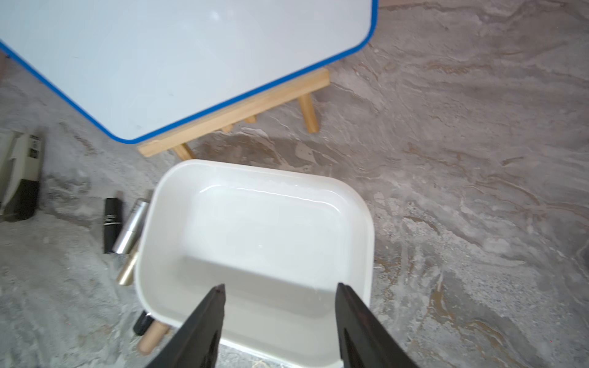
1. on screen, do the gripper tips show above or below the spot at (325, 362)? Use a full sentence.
In the image, the gripper tips are above the spot at (325, 362).
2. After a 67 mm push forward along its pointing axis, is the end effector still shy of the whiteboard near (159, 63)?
Yes.
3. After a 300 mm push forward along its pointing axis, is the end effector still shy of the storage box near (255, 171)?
No.
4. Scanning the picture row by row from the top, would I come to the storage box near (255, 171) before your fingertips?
Yes.
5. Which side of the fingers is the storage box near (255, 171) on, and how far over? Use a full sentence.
The lateral move that lines the hand up with the storage box near (255, 171) is 3.6 cm left.
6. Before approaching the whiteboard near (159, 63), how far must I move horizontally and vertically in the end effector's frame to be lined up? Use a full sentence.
The in-plane displacement from the gripper axis to the whiteboard near (159, 63) amounts to 12.0 cm left and 9.4 cm up.
